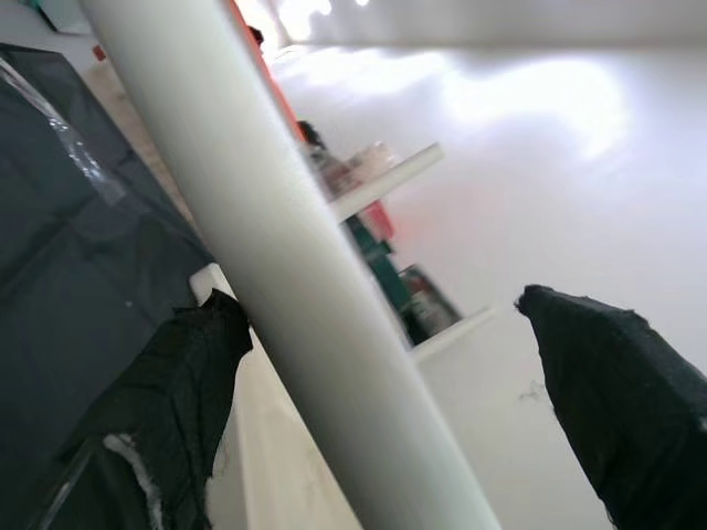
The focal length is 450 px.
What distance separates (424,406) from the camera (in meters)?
0.088

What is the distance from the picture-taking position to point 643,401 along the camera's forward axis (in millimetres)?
66

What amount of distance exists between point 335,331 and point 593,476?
0.165 feet

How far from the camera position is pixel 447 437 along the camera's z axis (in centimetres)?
9.0

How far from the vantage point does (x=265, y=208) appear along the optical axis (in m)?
0.081

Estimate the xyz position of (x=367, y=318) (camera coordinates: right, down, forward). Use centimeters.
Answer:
(0.2, 1.0, 8.6)

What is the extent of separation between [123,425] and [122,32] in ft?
0.217

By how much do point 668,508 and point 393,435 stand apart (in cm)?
4.2

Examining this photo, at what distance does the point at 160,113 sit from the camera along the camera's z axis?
8.1 cm

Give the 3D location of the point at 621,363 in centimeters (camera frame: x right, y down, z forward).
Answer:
(4.1, 1.5, 7.0)

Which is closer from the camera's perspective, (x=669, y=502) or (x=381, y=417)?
(x=669, y=502)

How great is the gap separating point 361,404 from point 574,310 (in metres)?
0.043

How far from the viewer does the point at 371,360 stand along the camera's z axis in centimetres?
8.5

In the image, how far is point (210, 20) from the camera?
0.267ft

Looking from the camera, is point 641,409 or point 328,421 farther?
point 328,421

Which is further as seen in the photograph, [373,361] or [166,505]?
[373,361]

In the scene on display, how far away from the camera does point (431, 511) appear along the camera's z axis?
0.085 meters

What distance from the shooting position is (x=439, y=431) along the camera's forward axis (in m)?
0.088

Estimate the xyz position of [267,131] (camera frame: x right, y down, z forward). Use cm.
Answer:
(-1.7, -2.5, 8.3)

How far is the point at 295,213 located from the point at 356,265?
1.6cm

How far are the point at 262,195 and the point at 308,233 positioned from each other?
11 mm
